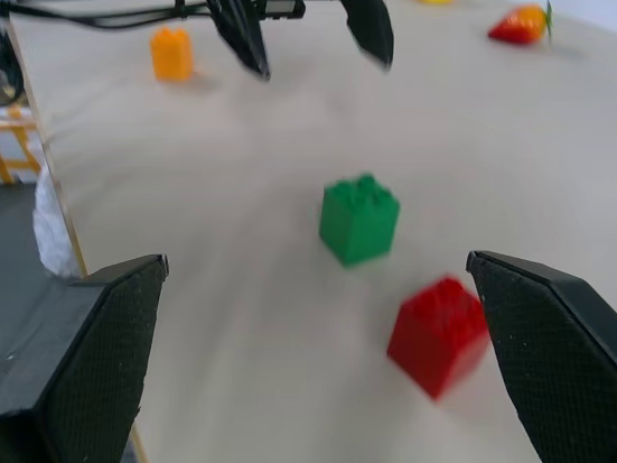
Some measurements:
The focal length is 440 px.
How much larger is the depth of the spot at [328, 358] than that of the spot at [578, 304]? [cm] ~13.1 centimetres.
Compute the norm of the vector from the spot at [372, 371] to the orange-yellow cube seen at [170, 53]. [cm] ~35.5 centimetres.
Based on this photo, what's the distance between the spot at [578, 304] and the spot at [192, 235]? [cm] ~22.0 centimetres.
